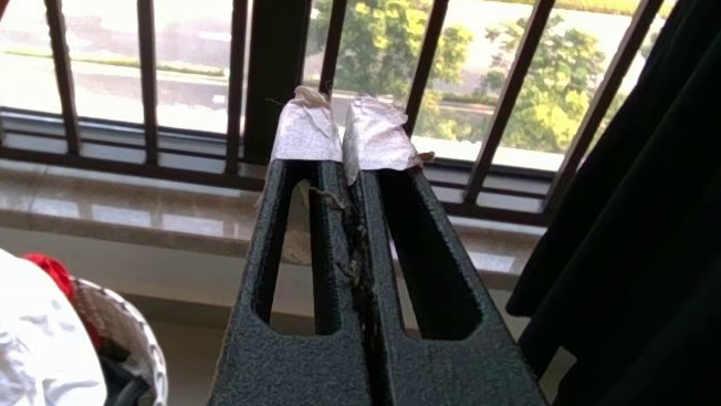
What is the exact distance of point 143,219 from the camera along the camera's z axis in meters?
1.15

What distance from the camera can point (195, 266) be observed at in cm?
121.2

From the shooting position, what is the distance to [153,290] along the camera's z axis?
1270 millimetres

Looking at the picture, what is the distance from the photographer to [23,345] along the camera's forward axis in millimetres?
618

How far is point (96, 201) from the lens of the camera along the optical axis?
1.16 metres

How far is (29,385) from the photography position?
610 mm

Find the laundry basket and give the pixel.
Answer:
[131,395]

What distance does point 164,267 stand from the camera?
3.987 feet
